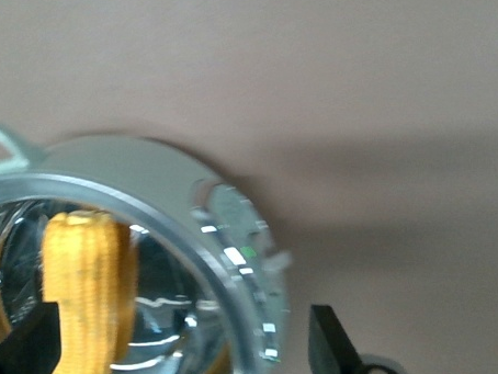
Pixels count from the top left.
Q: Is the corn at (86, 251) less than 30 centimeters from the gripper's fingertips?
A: Yes
